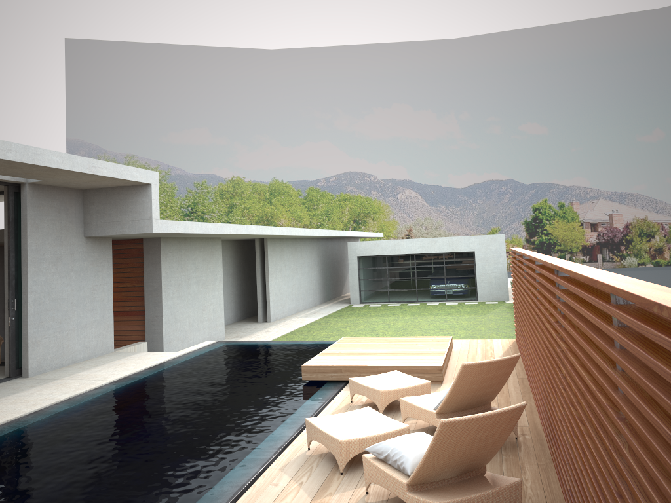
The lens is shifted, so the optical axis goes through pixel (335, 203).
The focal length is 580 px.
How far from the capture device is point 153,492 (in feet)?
15.6

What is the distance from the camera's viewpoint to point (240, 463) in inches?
209

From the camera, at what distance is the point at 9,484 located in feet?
16.6

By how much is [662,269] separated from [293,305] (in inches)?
1420

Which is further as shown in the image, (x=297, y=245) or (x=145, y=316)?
(x=297, y=245)

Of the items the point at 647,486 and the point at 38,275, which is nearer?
the point at 647,486

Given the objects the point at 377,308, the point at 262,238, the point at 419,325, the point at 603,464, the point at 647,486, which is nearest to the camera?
the point at 647,486

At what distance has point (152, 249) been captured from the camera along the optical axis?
13866mm

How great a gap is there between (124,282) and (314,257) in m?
12.6

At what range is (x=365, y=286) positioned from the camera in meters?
25.8

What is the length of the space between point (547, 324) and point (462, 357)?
16.9 ft

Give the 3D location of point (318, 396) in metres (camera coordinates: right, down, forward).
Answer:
(-0.22, 2.52, 7.53)

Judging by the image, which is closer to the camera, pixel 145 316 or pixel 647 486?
pixel 647 486

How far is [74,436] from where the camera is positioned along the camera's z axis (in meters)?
6.34

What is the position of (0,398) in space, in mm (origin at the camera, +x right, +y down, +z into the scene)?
(-4771, 2791, 8259)

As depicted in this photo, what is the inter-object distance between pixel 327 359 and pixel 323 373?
0.43 meters

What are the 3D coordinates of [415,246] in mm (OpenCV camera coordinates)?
(3498, 1904, 25235)

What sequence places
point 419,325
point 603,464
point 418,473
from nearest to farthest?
point 603,464 → point 418,473 → point 419,325

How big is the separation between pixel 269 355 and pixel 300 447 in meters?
5.03

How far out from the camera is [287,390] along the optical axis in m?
7.97

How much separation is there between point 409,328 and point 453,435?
13973 millimetres

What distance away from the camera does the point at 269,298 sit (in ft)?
67.1

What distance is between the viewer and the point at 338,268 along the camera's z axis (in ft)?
99.0
